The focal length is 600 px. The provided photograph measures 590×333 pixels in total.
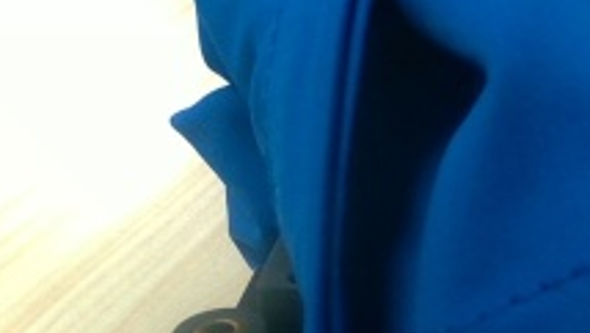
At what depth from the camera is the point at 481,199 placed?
58 millimetres

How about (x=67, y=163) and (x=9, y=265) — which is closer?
(x=9, y=265)

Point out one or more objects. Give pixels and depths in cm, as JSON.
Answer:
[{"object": "folded cloth", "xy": [561, 163], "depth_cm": 5.5}]

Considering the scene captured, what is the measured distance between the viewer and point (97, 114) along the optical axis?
0.297 m

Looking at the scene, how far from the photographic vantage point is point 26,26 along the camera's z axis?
349 mm

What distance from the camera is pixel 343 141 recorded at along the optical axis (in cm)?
7.1

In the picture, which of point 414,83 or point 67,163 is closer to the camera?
point 414,83

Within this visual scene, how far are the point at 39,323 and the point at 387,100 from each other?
20.1cm

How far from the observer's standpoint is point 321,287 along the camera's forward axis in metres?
0.074

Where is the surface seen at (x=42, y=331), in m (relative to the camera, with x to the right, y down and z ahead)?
(-0.089, 0.060, 0.231)

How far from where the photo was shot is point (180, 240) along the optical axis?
0.245 meters

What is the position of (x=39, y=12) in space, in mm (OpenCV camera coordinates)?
(-135, -83, 355)

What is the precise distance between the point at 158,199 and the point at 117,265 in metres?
0.032

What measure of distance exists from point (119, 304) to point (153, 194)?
50 mm

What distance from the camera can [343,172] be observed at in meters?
0.072

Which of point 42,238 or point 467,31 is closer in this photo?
point 467,31

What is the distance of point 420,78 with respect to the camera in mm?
72
